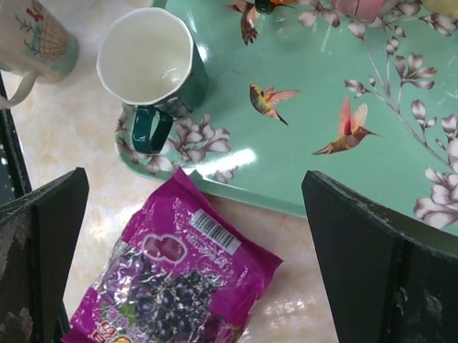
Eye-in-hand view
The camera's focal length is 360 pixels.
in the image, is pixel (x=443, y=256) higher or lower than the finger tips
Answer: lower
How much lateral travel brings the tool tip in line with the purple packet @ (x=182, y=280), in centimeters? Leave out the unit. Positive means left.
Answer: 1.4
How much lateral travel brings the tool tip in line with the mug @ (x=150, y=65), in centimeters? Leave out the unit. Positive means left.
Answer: 5.0
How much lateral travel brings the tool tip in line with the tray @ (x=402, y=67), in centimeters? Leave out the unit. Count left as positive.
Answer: -20.6
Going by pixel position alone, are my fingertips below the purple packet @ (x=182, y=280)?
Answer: nope
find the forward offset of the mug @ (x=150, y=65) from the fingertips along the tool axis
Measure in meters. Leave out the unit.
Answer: 0.203
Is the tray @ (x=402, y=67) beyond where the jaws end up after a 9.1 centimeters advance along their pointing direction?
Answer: yep
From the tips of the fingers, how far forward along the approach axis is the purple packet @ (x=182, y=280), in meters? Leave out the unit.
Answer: 0.019
